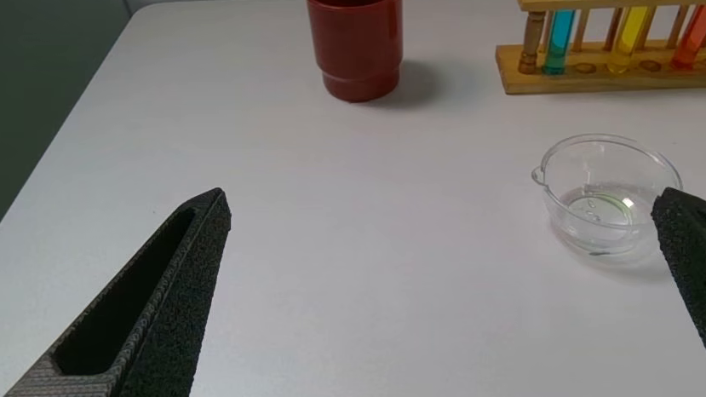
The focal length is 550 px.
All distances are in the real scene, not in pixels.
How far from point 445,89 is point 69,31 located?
49.6cm

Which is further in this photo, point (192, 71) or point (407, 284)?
point (192, 71)

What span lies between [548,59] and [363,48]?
6.59 inches

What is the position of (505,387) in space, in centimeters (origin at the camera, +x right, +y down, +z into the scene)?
(8.4, 10.3, 29.1)

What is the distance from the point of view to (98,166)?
1.495 feet

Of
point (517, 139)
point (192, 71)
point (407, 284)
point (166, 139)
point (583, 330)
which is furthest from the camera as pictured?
point (192, 71)

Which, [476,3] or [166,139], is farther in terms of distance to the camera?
[476,3]

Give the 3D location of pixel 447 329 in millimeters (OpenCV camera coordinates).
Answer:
(57, 78, 320)

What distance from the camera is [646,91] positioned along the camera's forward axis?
47.1 centimetres

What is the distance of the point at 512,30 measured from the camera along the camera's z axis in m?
0.56

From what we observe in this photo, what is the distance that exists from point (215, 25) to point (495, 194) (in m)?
0.38

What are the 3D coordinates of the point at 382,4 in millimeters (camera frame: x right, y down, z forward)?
(24, -149, 430)

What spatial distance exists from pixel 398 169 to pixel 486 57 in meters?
0.18

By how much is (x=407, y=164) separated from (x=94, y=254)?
230 mm

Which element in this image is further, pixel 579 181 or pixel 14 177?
pixel 14 177

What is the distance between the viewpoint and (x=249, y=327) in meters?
0.33

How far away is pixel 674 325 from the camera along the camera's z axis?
12.04 inches

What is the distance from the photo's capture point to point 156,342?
8.7 centimetres

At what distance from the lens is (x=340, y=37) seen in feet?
1.47

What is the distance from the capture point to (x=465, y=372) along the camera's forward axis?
0.30m

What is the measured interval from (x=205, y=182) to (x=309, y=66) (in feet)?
0.57

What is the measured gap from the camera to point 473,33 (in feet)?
1.84

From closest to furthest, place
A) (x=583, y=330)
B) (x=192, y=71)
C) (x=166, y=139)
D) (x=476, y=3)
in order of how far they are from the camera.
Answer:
(x=583, y=330)
(x=166, y=139)
(x=192, y=71)
(x=476, y=3)
